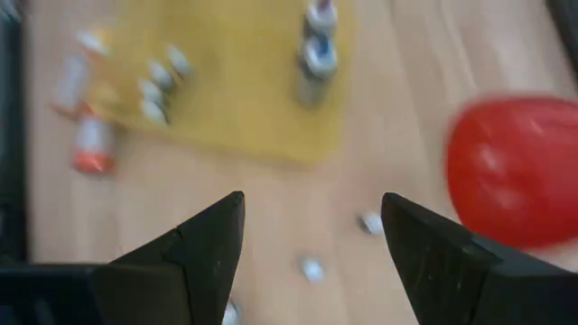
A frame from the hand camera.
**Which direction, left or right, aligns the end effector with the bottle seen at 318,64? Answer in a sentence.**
It's right for the bottle seen at 318,64.

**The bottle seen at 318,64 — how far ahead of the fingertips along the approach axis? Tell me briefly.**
Approx. 203 mm.

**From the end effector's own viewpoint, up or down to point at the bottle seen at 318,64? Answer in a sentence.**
The answer is up.

